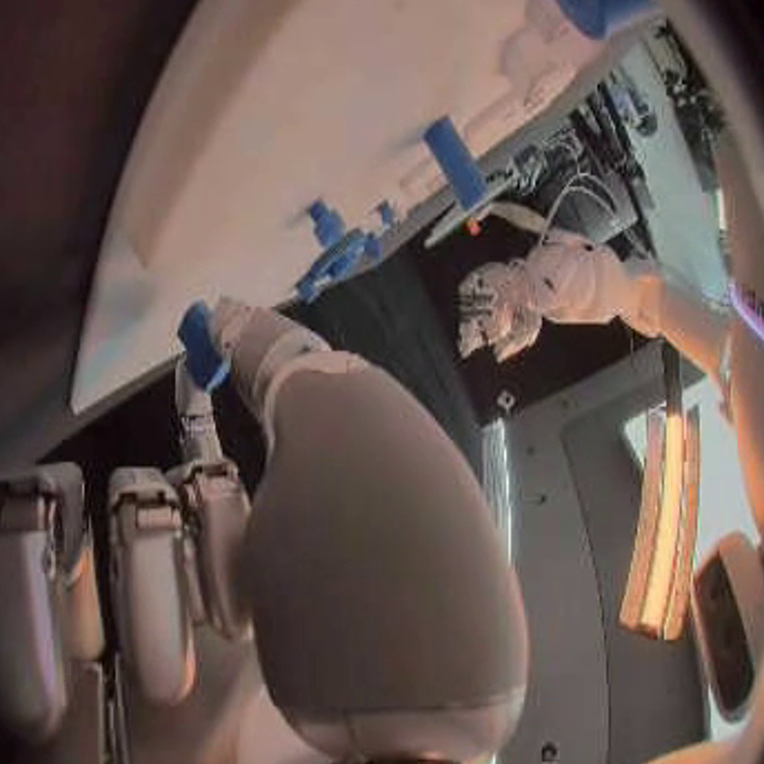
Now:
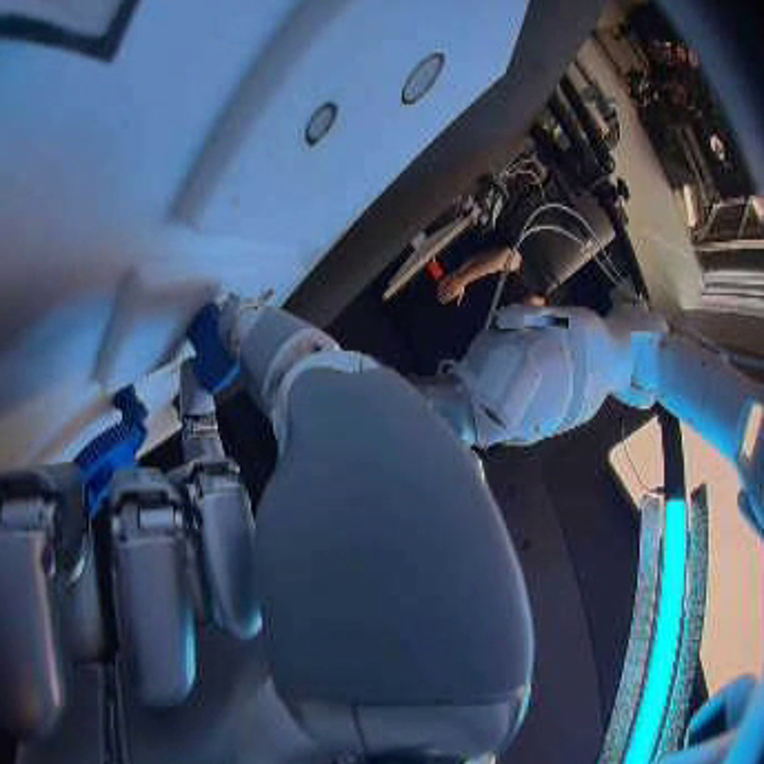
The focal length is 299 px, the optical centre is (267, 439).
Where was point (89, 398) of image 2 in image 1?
[386, 193]
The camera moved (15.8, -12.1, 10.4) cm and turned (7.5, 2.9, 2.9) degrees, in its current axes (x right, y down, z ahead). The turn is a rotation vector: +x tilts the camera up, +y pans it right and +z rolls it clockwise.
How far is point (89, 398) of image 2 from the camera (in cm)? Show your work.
In image 1: (386, 193)
Lens distortion: too large to triangulate
Depth by eye ≈ 12.0 cm
